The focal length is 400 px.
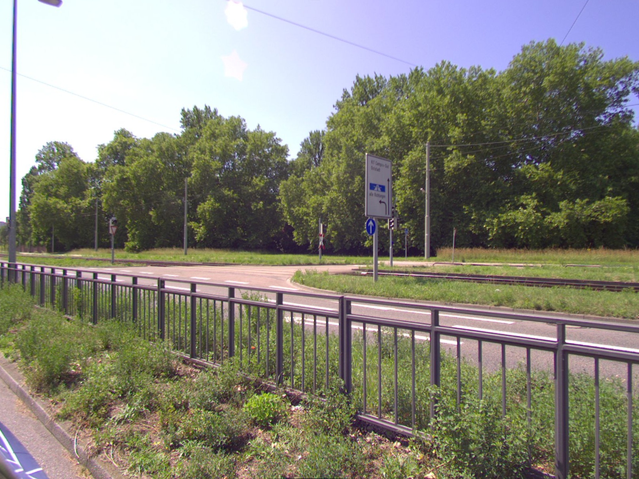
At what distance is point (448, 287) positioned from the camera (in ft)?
39.1

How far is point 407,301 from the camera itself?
1163 centimetres

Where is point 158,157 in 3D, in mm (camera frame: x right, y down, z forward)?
(-27828, -13695, 68547)

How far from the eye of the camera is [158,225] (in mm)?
67987

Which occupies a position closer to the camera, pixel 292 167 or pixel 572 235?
pixel 572 235

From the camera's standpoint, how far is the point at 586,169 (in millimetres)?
40335

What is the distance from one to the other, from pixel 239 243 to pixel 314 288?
51327mm

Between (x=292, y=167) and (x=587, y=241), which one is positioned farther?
(x=292, y=167)

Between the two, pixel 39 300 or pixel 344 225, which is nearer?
pixel 39 300

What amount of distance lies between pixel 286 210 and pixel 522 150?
28.8 meters

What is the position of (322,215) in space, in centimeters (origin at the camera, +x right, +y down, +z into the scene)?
(38, -299, 5136)

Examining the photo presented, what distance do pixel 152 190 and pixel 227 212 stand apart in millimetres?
14689

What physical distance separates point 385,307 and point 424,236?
109 feet

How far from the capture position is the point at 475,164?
4219 cm

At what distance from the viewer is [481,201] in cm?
4113

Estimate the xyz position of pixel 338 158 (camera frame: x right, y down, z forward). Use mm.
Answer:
(2333, -9653, 48753)

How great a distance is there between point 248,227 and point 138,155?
80.4ft

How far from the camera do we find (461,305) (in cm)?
1064

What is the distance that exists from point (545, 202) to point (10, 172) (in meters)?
49.5

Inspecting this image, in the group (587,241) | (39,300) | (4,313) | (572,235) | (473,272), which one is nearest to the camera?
(4,313)

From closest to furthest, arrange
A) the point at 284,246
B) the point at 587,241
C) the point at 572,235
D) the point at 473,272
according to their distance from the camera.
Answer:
1. the point at 473,272
2. the point at 572,235
3. the point at 587,241
4. the point at 284,246

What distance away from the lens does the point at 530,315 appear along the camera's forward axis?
31.0 ft

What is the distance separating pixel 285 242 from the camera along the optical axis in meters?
68.8
